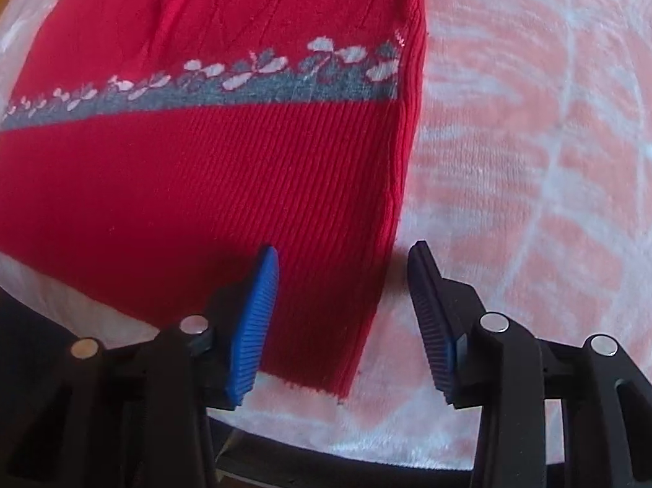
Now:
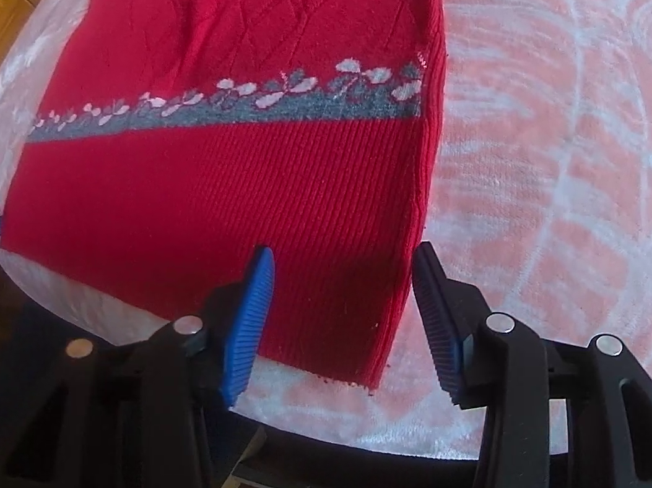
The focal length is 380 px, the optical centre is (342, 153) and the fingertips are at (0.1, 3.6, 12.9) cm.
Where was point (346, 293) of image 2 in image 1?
[314, 291]
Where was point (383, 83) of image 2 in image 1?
[357, 63]
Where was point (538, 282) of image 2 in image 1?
[525, 282]
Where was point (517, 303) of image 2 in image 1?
[501, 305]
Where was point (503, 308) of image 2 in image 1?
[493, 308]
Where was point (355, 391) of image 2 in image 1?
[323, 398]
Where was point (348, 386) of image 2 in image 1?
[317, 393]
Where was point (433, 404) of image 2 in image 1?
[410, 413]
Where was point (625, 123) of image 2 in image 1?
[620, 110]
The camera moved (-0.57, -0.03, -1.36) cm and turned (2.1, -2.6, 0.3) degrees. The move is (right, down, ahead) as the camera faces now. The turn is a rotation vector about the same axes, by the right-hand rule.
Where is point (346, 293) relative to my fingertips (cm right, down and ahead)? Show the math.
In image 1: (314, 291)
Lens distortion: too large to triangulate
Estimated depth ≈ 14.7 cm
Right of the camera ≈ 0.2 cm
Down from the camera ≈ 5.7 cm
From the fingertips = (right, down, depth) − fingertips = (0.2, 5.7, 14.7) − (0.1, 3.6, 12.9) = (0.1, 2.1, 1.8) cm
Between the fingers? no
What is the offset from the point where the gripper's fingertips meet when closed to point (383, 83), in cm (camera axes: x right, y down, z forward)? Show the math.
In image 1: (357, 63)
Lens distortion: small
With the camera's turn undone = (357, 63) rotated by (-2.1, 2.6, -0.3) degrees = (374, 77)
Shift in x = 374 − 383 = -9 px, too small to triangulate
Estimated depth ≈ 18.5 cm
Right of the camera = (x − centre x) × depth / focal length = (383 − 342) × 18.5 / 380 = 2.0 cm
Down from the camera = (y − centre y) × depth / focal length = (83 − 153) × 18.5 / 380 = -3.4 cm
From the fingertips = (right, down, depth) − fingertips = (2.0, -3.4, 18.5) − (0.1, 3.6, 12.9) = (1.9, -7.0, 5.6) cm
Between the fingers? no
